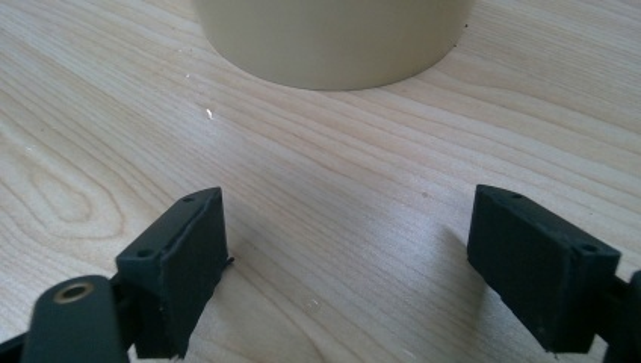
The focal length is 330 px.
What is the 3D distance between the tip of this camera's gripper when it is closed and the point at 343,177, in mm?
9

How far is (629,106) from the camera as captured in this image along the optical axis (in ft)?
0.438

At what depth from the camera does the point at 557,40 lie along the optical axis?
0.503ft

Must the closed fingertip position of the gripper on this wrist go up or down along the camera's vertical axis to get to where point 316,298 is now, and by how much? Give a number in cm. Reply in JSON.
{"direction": "down", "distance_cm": 2.8}

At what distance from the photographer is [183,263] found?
0.213 feet

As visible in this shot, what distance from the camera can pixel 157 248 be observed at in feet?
0.196

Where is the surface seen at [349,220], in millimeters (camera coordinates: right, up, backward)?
(10, -13, -109)

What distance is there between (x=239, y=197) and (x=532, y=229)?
8.5cm

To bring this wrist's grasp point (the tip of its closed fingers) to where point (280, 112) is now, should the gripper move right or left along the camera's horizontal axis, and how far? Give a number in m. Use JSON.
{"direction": "left", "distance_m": 0.025}

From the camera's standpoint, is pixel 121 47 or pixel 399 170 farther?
pixel 121 47

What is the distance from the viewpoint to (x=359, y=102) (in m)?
0.134

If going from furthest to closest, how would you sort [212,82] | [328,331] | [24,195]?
[212,82] > [24,195] > [328,331]

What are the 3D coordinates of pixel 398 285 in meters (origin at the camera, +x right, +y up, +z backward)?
(0.024, -0.031, -0.099)

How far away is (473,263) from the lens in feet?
0.322

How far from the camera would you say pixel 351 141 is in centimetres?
12.4

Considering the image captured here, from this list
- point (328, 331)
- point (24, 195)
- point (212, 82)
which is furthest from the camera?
point (212, 82)

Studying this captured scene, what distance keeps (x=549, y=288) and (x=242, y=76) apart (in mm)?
128

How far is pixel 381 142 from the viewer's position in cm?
12.4

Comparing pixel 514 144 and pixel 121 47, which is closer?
pixel 514 144

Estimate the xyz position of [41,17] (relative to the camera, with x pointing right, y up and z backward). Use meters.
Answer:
(-0.137, 0.081, -0.161)

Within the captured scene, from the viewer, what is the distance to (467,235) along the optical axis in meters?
0.106

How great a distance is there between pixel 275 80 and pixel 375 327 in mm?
101

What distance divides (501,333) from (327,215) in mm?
61

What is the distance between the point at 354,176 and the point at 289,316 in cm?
5.1

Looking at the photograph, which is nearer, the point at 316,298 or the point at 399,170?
the point at 316,298

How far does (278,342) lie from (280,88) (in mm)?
96

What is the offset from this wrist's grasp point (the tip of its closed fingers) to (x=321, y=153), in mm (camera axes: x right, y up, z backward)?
(-8, 17, -9)
